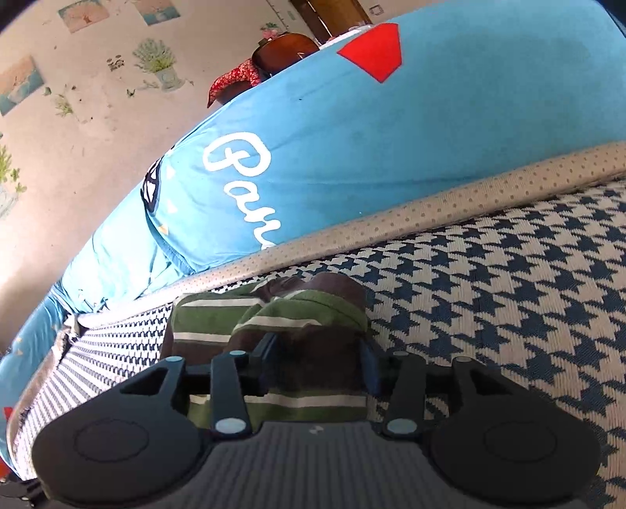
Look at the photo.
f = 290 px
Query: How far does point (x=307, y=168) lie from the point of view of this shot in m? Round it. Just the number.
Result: 0.26
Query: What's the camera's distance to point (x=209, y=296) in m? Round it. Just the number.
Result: 0.21
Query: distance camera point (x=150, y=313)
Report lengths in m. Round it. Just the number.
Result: 0.40
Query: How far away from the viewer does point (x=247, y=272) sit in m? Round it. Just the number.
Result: 0.31
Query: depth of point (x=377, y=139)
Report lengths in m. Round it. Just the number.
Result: 0.22
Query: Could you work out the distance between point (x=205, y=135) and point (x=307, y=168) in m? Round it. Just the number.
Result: 0.13
